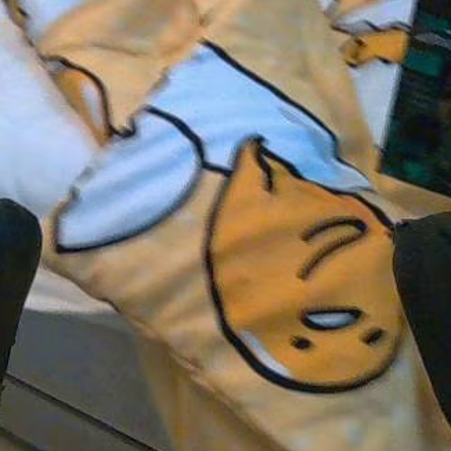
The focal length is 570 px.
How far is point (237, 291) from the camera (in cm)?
31.7
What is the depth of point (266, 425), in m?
0.292
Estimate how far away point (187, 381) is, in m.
0.341
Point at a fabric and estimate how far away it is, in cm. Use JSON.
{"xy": [226, 217], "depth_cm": 33.4}
